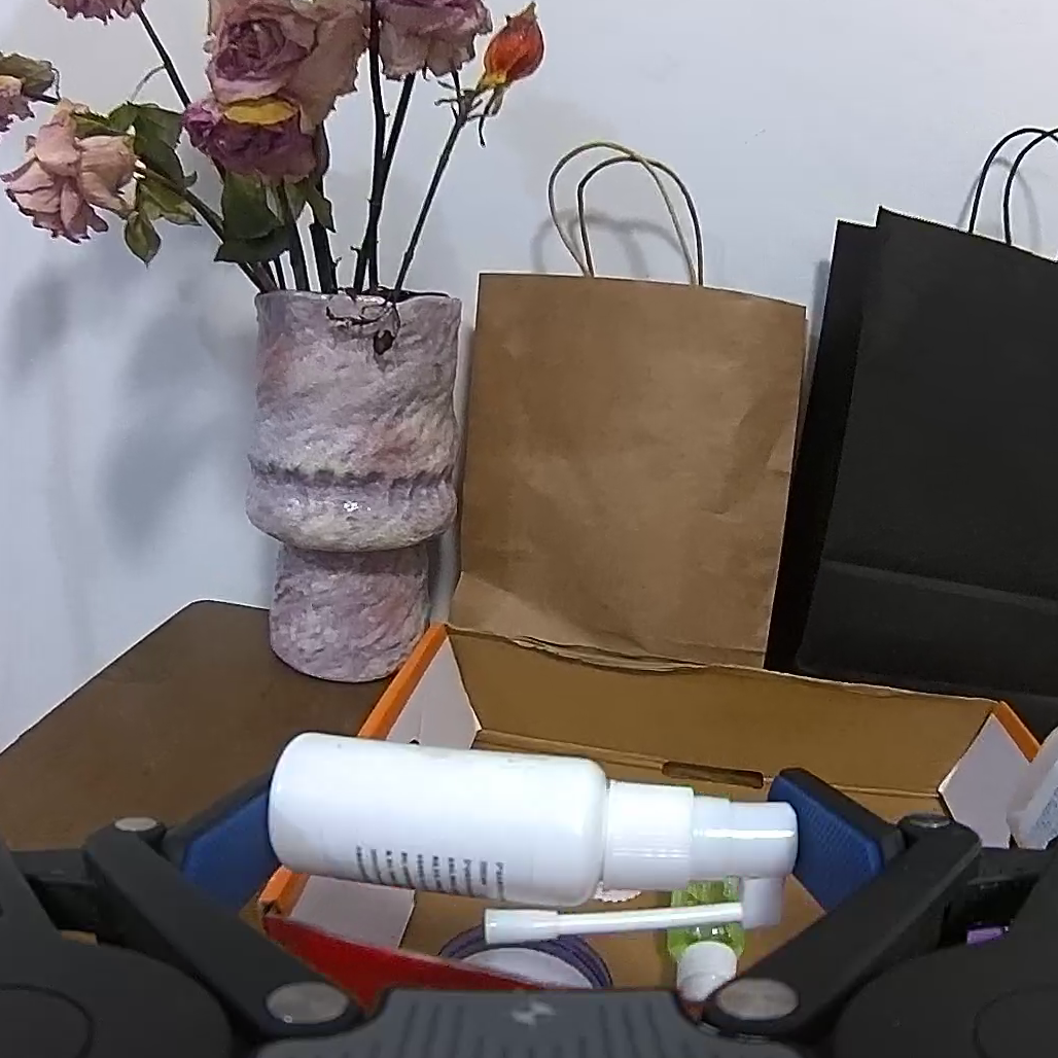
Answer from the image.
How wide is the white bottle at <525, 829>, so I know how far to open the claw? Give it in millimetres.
26
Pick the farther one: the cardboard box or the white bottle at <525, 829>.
cardboard box
